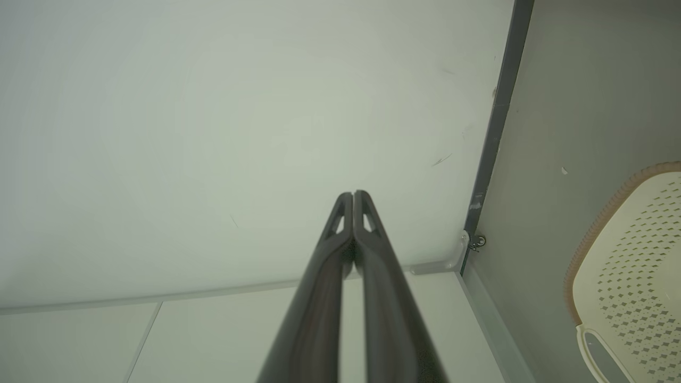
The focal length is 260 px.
Say the depth of the spot at pixel [462, 366].
Around 76.5 centimetres.
Of the spot at pixel [315, 103] and the spot at pixel [440, 306], which has the smaller depth?
The spot at pixel [315, 103].
How much more depth does the spot at pixel [464, 230] have than the spot at pixel [108, 102]?
Around 34.9 centimetres.
Could you estimate how far the spot at pixel [562, 259] is from the camera?
Around 56.3 centimetres.
Is the spot at pixel [528, 122] more than 29 centimetres from where the picture was taken? Yes or no?
Yes.
